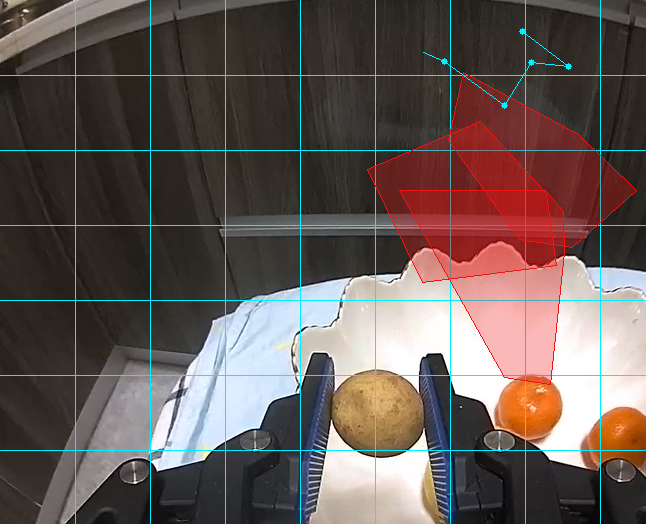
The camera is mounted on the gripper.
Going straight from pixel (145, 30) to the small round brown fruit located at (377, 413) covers 56 cm.
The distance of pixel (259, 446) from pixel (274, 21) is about 49 cm.
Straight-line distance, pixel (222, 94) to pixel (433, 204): 33 cm.
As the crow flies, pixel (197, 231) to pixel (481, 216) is 45 cm.
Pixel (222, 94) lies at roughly 50 cm from the camera.
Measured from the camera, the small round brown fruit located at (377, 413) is 10 cm away.
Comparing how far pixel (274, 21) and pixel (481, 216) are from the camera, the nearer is pixel (274, 21).
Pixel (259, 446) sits 7 cm from the camera.
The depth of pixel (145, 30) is 45 cm.
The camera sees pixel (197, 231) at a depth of 65 cm.
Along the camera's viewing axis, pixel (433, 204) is 56 cm out.
